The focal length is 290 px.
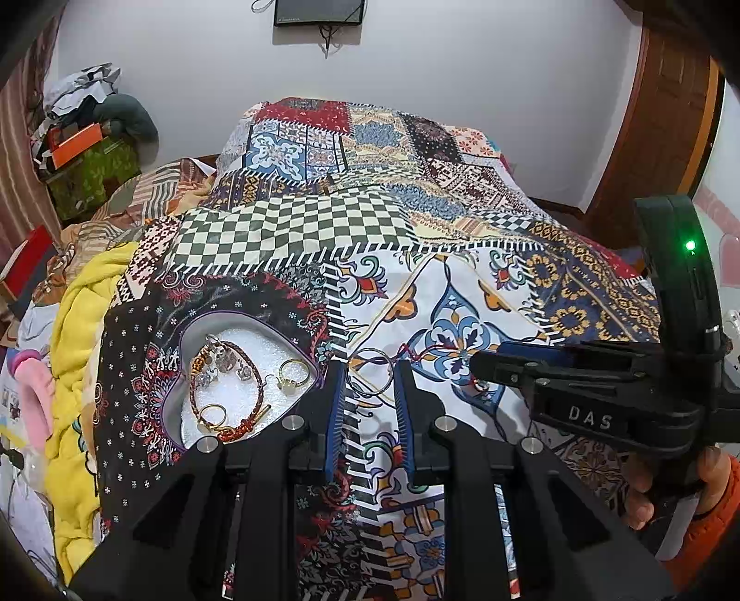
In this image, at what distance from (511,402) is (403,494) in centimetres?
10.5

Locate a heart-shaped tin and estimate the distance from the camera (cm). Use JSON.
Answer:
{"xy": [185, 337], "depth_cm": 15.8}

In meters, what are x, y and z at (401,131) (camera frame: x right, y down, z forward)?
(0.078, -0.431, 0.640)

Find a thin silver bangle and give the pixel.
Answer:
(370, 355)

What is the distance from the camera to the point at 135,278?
0.735 ft

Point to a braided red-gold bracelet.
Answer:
(259, 385)

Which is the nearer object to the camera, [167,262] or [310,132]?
[167,262]

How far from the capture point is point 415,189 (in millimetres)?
407

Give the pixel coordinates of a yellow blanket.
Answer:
(78, 370)

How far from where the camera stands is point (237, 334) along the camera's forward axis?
0.175 meters

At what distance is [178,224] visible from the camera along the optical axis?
0.981 ft

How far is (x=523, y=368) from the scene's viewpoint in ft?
0.449

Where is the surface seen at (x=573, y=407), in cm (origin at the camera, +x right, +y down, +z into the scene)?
(8.9, 4.8, 9.4)

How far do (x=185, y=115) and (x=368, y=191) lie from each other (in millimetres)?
1451

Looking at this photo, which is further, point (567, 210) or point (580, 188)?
point (567, 210)

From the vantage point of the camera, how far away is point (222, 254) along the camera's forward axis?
243 mm

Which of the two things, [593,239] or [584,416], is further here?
[593,239]

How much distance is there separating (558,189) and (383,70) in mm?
1530

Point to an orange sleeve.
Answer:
(693, 532)

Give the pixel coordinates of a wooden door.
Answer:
(657, 116)

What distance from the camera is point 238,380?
0.508 feet

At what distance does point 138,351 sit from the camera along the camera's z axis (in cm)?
18.0

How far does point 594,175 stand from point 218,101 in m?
2.595
